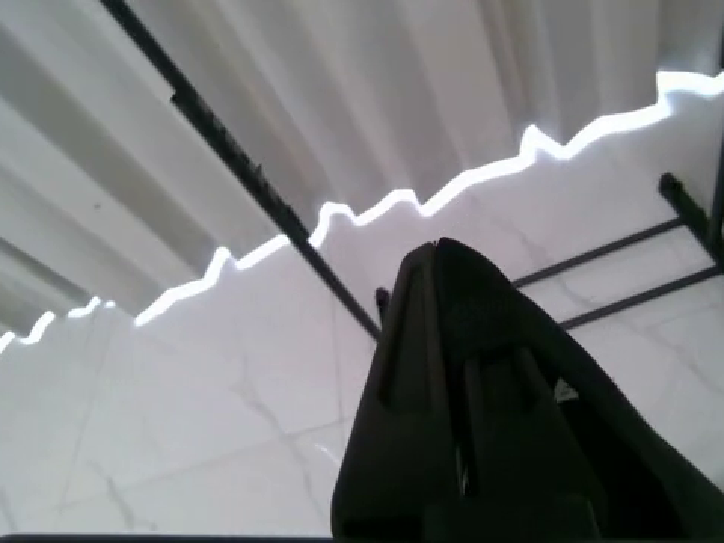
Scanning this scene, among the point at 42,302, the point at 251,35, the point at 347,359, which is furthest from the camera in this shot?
the point at 42,302

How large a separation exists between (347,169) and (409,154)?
16.2cm

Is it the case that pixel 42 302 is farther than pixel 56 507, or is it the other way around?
pixel 42 302

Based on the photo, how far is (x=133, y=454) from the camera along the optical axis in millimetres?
1299

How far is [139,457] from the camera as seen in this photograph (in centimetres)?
128.7

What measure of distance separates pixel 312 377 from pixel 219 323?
0.37 metres

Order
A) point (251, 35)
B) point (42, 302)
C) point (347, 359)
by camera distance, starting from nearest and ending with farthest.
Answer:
1. point (251, 35)
2. point (347, 359)
3. point (42, 302)

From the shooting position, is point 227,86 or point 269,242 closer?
point 227,86

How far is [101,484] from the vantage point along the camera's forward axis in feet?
4.23

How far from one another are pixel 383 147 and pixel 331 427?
679mm

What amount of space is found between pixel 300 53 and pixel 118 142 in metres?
0.45

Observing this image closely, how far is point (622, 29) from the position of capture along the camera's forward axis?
3.346 feet

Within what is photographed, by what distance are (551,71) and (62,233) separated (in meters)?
1.26

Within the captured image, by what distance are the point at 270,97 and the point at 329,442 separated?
2.550 ft

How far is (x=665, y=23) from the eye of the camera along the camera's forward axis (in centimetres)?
102.2

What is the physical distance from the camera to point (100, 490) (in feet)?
4.20

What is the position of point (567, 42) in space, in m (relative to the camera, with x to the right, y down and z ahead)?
(0.449, -0.499, 1.038)

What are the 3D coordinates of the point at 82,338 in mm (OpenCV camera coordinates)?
(-893, 216, 1621)

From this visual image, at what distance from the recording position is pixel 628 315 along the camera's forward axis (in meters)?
0.98

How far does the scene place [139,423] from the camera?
1347 mm

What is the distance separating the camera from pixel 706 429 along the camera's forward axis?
810 millimetres

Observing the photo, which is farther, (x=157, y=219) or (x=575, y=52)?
(x=157, y=219)

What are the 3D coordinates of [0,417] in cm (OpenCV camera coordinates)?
(-111.4, 45.1, 157.6)
